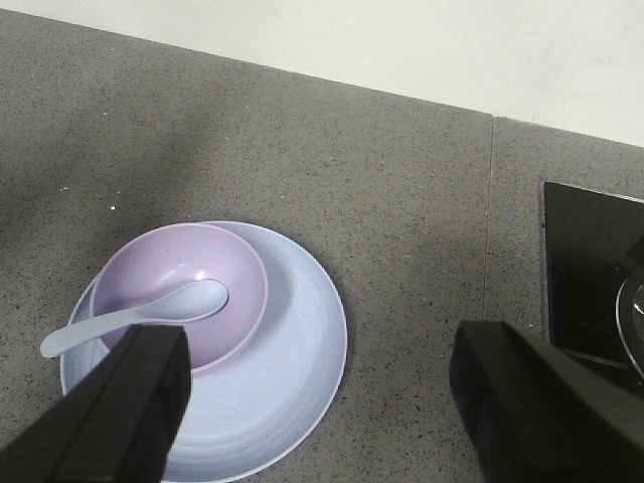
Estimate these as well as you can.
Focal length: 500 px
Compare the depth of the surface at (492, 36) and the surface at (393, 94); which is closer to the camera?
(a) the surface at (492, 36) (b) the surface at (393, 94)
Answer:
(a) the surface at (492, 36)
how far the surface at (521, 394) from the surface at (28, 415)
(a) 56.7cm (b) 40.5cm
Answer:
(b) 40.5cm
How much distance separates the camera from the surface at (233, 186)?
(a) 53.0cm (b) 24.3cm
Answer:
(a) 53.0cm
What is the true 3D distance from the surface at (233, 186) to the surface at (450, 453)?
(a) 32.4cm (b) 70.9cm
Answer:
(a) 32.4cm
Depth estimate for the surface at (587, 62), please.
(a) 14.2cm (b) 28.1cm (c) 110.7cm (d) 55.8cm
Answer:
(d) 55.8cm
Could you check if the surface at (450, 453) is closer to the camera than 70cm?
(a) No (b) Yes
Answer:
(b) Yes
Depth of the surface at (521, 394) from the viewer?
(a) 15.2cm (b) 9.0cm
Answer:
(b) 9.0cm
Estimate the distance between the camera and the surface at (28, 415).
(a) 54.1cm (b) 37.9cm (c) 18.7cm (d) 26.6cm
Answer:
(b) 37.9cm
